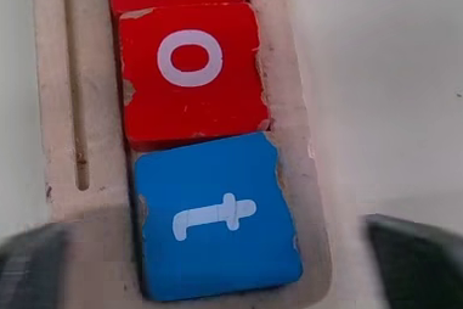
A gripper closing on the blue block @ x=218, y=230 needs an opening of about 0.03 meters.
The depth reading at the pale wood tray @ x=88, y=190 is 0.11 meters.
